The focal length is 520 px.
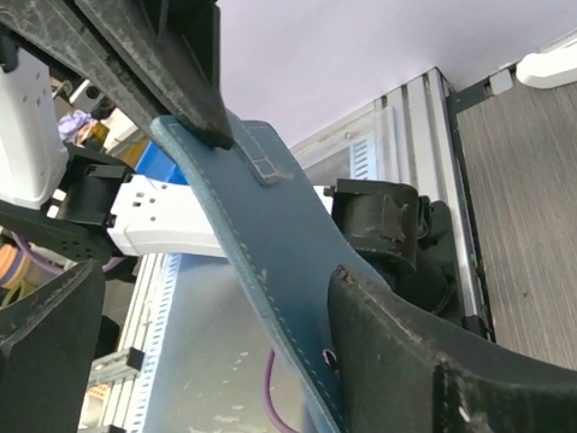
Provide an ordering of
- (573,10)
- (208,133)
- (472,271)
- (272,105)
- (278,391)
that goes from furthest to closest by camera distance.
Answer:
(272,105), (573,10), (278,391), (472,271), (208,133)

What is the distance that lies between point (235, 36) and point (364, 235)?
0.37 metres

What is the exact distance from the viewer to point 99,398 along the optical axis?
802 mm

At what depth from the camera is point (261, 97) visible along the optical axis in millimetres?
733

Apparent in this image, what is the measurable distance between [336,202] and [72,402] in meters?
0.33

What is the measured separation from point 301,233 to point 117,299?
2702 mm

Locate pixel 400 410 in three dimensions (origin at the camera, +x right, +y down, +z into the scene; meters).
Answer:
(0.019, 0.033, 0.093)

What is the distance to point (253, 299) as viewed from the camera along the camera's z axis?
131mm

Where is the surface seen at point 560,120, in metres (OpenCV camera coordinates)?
(0.252, -0.090, 0.518)

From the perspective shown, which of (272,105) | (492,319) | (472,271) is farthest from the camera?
(272,105)

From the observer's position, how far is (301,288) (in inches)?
5.68

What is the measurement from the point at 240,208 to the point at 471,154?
47.5 centimetres

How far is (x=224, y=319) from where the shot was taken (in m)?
0.70

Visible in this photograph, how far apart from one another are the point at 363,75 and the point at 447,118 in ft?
0.42

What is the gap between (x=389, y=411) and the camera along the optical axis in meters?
0.10

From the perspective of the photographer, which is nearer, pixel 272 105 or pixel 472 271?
pixel 472 271

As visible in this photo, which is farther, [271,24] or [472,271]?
[271,24]

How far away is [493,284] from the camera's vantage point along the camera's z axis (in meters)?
0.47

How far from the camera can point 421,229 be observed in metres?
0.54

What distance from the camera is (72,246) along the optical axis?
0.45 metres

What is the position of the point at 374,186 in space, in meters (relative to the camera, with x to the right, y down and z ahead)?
(0.067, -0.024, 0.427)

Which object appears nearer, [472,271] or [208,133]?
[208,133]

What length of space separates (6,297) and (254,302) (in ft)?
11.78
